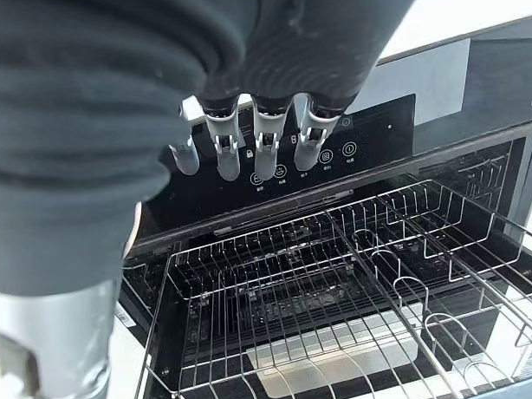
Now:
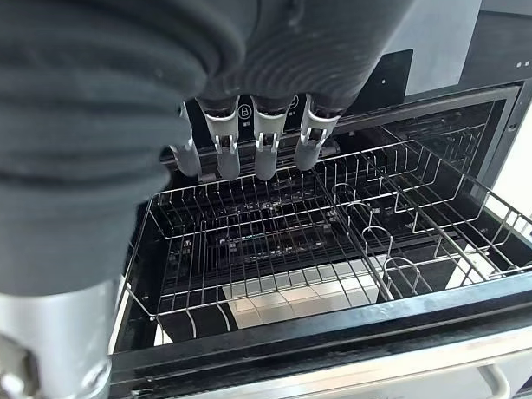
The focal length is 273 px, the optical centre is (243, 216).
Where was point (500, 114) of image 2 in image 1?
[521, 152]
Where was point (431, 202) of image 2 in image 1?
[462, 244]
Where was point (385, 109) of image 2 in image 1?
[398, 160]
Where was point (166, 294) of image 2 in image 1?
[187, 365]
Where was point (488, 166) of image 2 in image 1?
[518, 202]
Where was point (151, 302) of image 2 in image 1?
[172, 376]
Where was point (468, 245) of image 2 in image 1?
[510, 288]
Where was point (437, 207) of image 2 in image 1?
[470, 250]
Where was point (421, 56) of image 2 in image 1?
[429, 109]
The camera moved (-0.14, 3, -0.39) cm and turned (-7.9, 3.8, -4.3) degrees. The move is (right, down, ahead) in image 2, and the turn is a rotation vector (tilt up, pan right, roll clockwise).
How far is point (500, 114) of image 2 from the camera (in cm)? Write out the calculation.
Match in image 1: (521, 152)
Lens distortion: small
Without the rotation = (521, 152) rotated by (7.9, -3.8, 4.3) degrees = (501, 136)
Parallax in y = 136 - 114 = 22 px
Pixels from centre = 136 - 216 = -80 px
Depth = (focal length * move down - pixels from centre * move ahead) / parallax = (273 * 3 - (-80) * (-0.39)) / 22 = (819 - 31.2) / 22 = 787.8 / 22 = 35.8 cm
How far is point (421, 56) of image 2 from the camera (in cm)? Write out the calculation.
Match in image 1: (429, 109)
Lens distortion: small
Without the rotation = (429, 109) rotated by (7.9, -3.8, 4.3) degrees = (423, 83)
Parallax in y = 83 - 56 = 27 px
Pixels from centre = 83 - 216 = -133 px
Depth = (focal length * move down - pixels from centre * move ahead) / parallax = (273 * 3 - (-133) * (-0.39)) / 27 = (819 - 51.87) / 27 = 767.13 / 27 = 28.4 cm
